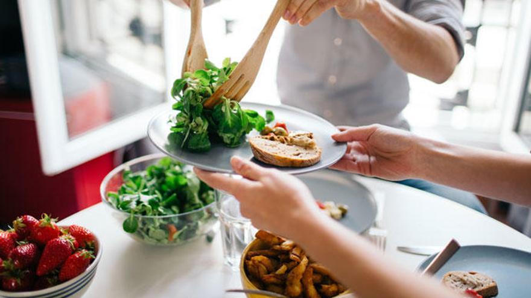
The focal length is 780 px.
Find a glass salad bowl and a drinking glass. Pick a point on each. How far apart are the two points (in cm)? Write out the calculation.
Glass salad bowl: pixel (160, 200), depth ≈ 122.2 cm
Drinking glass: pixel (233, 229), depth ≈ 116.2 cm
Difference across the image ≈ 12.4 cm
Depth difference = 122.2 - 116.2 = 6.0 cm
Straight-line distance = √(difference across the image² + depth difference²) = √(12.4² + 6.0²) = 13.8 cm
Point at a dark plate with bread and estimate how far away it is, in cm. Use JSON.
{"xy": [260, 144], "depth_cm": 114.7}
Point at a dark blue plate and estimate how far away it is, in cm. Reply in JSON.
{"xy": [344, 195], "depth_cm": 132.4}
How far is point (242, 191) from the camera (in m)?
0.974
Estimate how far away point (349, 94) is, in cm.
168.3
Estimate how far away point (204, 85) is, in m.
1.167
